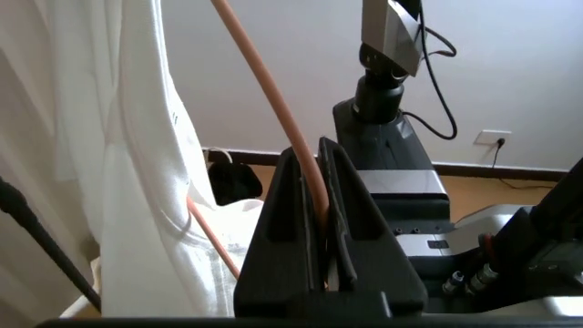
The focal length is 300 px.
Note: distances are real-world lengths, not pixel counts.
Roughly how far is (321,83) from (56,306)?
4.445ft

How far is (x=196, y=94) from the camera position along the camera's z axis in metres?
1.534

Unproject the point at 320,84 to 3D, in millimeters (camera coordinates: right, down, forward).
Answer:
(152, -409, 1459)

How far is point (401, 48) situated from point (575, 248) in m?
0.302

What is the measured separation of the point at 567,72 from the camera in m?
1.489

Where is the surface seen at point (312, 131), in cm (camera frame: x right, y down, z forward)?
(13.0, -19.5, 164.7)

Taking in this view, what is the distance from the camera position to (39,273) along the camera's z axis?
84.4 centimetres

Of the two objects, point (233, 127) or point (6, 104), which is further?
point (233, 127)

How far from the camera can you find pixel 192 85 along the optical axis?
1491 mm

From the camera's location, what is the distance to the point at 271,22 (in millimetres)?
1265

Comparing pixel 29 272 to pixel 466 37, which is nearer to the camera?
pixel 29 272

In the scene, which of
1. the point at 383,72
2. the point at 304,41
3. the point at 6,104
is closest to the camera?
the point at 383,72

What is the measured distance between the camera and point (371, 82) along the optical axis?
20.27 inches

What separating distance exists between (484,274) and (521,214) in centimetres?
8.9

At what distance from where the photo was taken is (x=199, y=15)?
1257 millimetres

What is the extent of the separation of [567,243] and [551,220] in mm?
31

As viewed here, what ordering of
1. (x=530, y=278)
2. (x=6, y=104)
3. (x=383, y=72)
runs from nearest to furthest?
1. (x=530, y=278)
2. (x=383, y=72)
3. (x=6, y=104)

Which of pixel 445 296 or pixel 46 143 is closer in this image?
pixel 445 296

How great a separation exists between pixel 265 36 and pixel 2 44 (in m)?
0.908

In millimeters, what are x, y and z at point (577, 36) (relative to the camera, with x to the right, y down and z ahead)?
(1352, -613, 1367)

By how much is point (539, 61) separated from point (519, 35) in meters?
0.208

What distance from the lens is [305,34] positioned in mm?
1294

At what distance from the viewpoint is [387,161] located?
49.9cm
